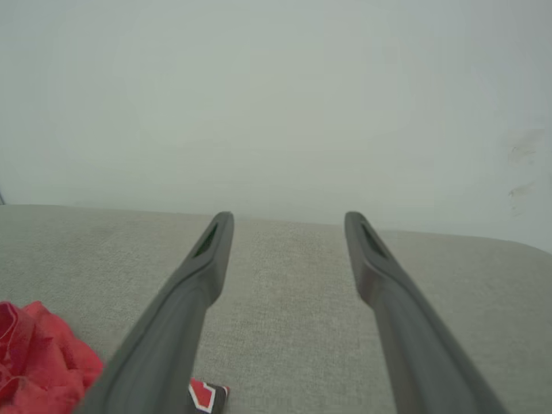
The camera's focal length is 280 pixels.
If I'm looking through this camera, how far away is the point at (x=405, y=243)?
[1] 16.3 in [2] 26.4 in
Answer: 1
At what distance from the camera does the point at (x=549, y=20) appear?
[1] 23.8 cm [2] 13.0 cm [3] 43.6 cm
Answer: 3
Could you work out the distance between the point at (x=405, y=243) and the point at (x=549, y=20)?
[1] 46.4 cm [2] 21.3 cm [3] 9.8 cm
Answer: 1
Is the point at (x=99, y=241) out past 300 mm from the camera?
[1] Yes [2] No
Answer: 1
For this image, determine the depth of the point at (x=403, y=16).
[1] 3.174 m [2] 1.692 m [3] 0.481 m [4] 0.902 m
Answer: 3
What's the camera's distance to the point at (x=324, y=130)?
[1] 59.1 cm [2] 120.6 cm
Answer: 1
